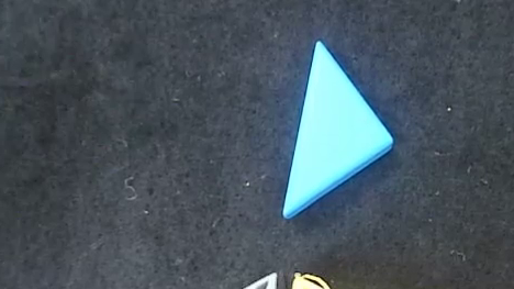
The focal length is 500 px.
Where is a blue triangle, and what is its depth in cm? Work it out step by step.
Location: (332, 132)
Endpoints: (297, 129), (391, 147)
Size in the image = sqrt((391 - 297)^2 + (147 - 129)^2) = 96 px
Real size: about 2.4 cm
Depth = focal length * real size / size in the image = 500 * 2.4 / 96 = 12.5 cm
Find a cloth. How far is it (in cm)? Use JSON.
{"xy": [102, 89], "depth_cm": 14.2}
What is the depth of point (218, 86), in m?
0.139
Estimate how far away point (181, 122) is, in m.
0.139
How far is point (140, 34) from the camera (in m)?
0.142
